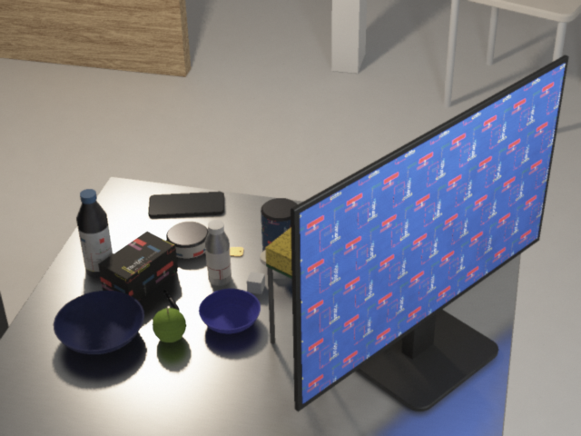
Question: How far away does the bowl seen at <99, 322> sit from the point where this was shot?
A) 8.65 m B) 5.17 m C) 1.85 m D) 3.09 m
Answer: C) 1.85 m

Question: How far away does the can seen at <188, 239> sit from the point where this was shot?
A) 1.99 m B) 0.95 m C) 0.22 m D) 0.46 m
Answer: A) 1.99 m

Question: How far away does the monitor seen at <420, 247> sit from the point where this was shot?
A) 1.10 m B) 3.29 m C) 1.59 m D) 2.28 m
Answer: C) 1.59 m

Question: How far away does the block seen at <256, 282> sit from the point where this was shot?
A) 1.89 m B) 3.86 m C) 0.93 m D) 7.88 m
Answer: A) 1.89 m

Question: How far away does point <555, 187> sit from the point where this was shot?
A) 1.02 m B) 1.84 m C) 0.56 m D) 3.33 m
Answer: D) 3.33 m

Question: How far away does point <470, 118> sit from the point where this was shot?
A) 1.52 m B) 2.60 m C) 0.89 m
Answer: A) 1.52 m

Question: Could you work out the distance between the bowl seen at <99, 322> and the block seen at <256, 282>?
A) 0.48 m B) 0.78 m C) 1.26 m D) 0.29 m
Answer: D) 0.29 m

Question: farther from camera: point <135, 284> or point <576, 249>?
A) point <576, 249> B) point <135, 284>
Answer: A) point <576, 249>

